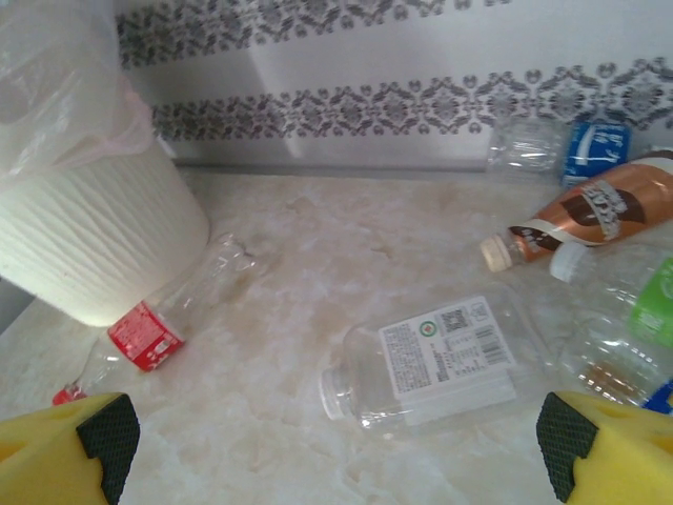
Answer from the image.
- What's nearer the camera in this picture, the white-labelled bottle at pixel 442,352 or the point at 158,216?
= white-labelled bottle at pixel 442,352
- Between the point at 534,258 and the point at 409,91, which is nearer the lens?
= point at 534,258
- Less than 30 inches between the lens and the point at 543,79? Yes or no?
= yes
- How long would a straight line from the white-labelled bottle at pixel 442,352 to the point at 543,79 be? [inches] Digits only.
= 11.2
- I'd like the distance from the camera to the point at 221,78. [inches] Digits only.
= 22.2
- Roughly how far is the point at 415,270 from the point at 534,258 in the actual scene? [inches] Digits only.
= 4.3
